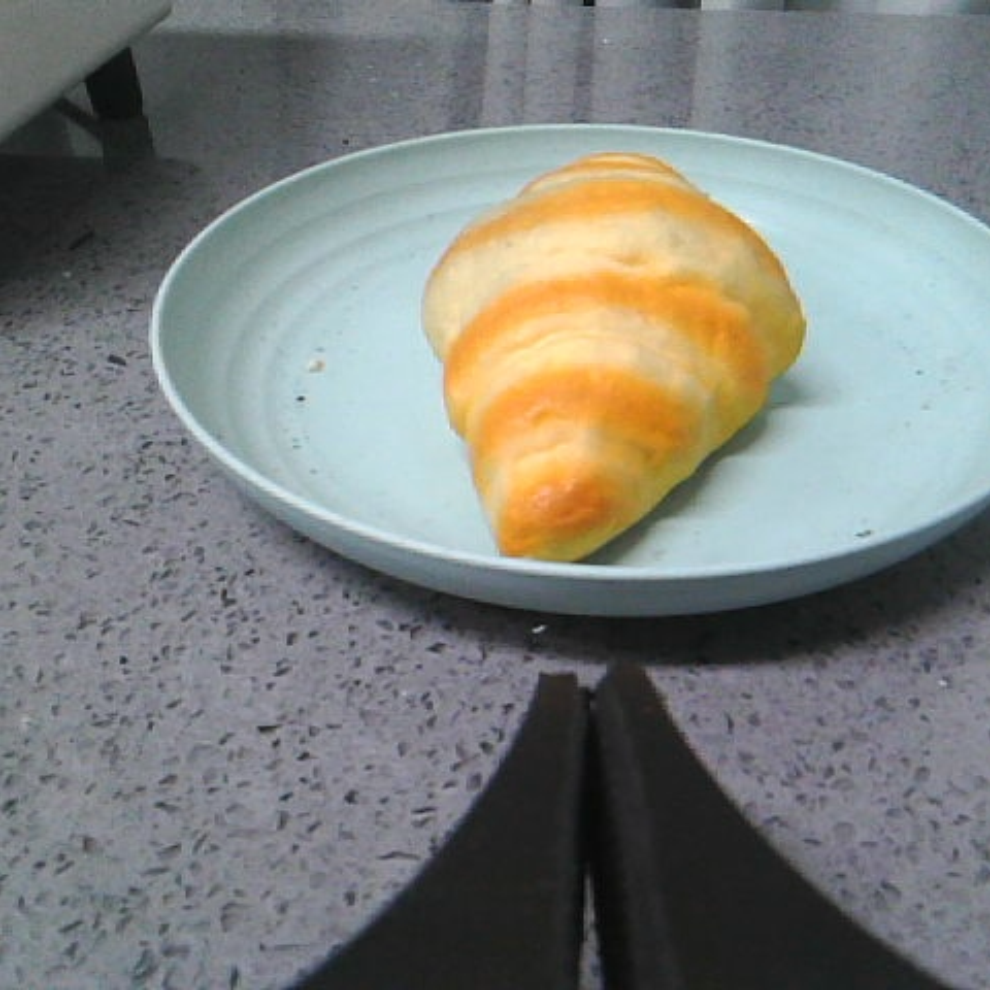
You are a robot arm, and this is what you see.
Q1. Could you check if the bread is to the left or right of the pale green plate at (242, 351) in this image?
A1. right

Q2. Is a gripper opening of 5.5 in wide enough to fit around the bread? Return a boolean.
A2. true

